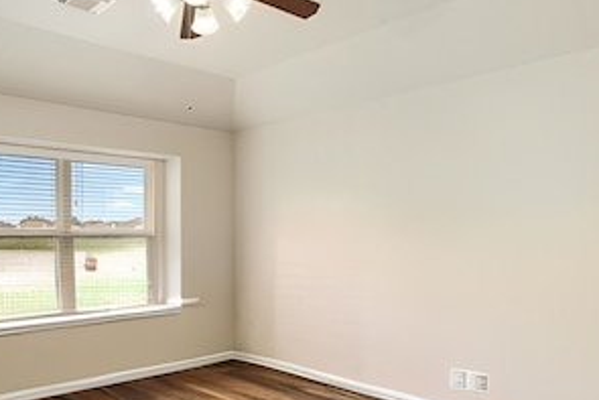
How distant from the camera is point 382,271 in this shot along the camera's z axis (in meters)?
4.26

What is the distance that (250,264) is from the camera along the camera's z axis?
5.33 meters

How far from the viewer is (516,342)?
11.6 feet

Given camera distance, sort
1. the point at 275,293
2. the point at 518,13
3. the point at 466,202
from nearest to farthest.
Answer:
the point at 518,13 < the point at 466,202 < the point at 275,293

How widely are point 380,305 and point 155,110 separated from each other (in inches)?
102

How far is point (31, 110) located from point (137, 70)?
0.92 metres

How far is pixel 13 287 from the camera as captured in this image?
13.5 ft

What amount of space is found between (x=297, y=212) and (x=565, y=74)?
7.84 feet

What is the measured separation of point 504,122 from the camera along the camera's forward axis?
3.68 meters

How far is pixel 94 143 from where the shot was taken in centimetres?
448

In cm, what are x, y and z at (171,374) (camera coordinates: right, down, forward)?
(-122, 165, 479)

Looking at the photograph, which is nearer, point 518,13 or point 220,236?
point 518,13

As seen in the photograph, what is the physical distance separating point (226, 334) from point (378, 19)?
3.42 m

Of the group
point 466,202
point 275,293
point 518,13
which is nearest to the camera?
point 518,13

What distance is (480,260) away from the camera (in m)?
3.74

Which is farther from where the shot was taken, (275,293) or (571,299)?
(275,293)

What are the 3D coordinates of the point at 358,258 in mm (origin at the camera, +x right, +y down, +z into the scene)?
(473, 510, 4440)

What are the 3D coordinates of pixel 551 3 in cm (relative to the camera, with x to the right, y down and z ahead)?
(135, -105, 307)

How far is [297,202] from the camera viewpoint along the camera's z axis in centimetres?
492

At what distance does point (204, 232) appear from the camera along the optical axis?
5247 millimetres

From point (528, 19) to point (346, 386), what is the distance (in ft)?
9.85

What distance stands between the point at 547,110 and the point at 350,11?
138 centimetres

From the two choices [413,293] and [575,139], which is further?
[413,293]
